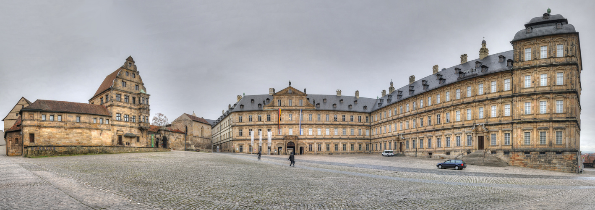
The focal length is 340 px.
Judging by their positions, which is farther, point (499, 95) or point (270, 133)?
point (270, 133)

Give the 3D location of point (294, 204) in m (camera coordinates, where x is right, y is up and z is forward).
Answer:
(-0.12, -3.80, 12.84)

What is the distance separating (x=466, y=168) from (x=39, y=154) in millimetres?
55479

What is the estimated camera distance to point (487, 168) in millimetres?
37250

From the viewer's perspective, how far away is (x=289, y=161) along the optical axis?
134 feet

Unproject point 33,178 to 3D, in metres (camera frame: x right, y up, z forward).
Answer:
(-14.68, -4.10, 18.66)

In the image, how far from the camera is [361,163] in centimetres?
4069

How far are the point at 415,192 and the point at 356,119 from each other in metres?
61.8

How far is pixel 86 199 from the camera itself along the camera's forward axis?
12562 millimetres

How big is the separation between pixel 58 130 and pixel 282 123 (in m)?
40.5

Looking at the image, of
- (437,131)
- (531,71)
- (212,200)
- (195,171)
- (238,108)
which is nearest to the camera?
(212,200)

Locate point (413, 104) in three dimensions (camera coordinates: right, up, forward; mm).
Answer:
(21151, 38, 61094)

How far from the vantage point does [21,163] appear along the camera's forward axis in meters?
32.4

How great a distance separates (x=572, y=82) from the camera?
39750 mm

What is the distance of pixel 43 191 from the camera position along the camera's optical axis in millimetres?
14125

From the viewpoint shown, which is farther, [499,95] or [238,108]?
[238,108]

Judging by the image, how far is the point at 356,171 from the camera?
94.0 feet

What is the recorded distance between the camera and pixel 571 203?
15.2 metres

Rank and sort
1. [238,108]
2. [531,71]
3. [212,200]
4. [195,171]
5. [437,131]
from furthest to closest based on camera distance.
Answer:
[238,108], [437,131], [531,71], [195,171], [212,200]

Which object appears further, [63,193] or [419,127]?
[419,127]

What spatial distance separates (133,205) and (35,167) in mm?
21766

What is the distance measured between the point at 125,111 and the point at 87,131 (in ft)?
25.1

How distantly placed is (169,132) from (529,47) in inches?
2818
